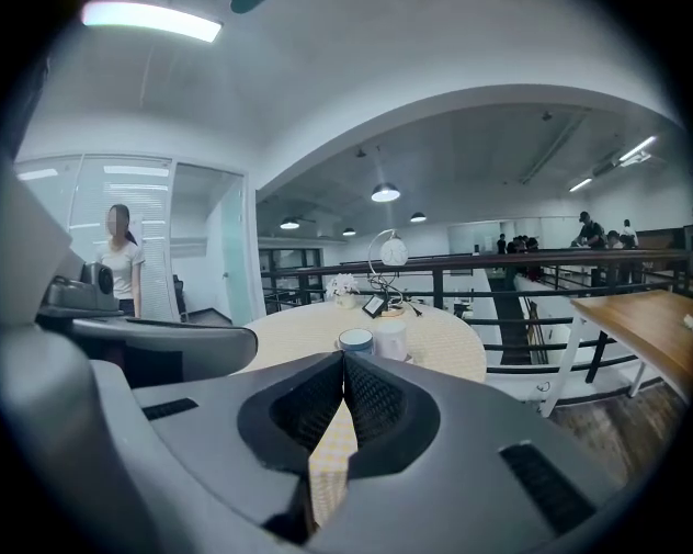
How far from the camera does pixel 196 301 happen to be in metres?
3.188

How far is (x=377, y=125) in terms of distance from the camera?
1.050m

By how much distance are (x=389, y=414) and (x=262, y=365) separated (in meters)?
0.472

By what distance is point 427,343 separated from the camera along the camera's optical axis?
0.456m

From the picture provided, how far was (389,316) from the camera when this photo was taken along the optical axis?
726mm

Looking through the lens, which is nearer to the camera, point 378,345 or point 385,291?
point 378,345

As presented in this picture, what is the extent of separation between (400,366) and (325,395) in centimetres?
4.6

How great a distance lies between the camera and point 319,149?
1.332 meters

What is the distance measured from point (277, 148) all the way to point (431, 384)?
2438mm

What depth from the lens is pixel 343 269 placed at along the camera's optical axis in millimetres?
1357

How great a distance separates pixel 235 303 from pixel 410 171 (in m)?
4.218

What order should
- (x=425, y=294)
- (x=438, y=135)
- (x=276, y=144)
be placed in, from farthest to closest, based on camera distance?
(x=438, y=135), (x=276, y=144), (x=425, y=294)

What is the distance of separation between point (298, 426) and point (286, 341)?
561 millimetres

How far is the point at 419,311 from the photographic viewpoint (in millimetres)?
696

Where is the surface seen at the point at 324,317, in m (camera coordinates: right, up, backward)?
(-0.110, -0.200, -0.801)

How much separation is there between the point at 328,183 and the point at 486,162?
352.8 centimetres

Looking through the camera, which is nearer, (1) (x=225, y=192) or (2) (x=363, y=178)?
(1) (x=225, y=192)

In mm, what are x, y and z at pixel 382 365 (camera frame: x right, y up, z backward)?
(19, -49, -84)

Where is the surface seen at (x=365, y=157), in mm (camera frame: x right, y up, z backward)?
(361, 2253, -2721)

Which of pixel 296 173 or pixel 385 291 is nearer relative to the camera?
pixel 385 291

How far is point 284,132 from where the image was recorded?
5.119 feet

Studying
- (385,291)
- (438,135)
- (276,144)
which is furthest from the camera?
(438,135)

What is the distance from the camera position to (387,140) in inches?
90.12
